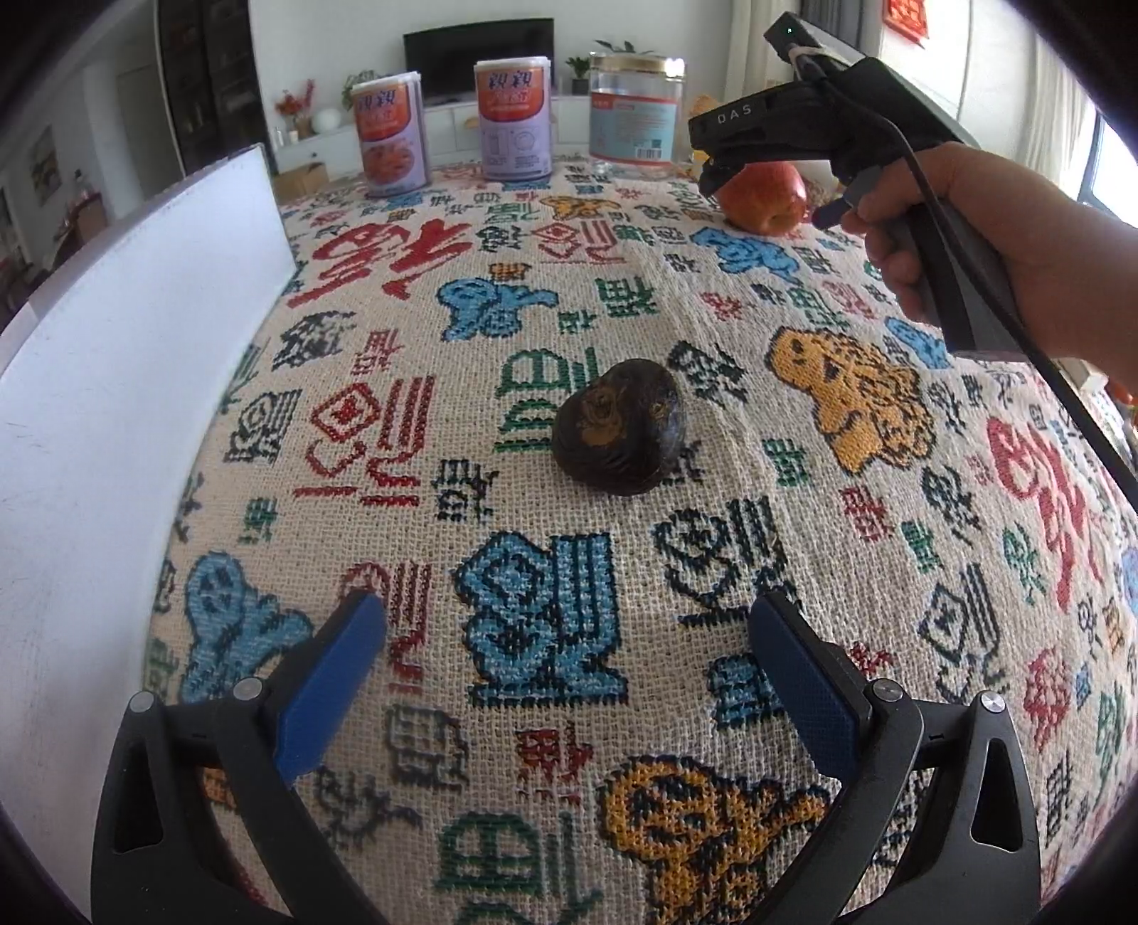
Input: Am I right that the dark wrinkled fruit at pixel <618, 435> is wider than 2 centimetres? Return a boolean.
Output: True
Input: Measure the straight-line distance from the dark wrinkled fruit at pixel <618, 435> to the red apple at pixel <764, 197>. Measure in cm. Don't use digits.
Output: Twenty-four centimetres.
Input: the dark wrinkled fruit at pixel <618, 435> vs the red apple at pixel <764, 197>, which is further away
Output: The red apple.
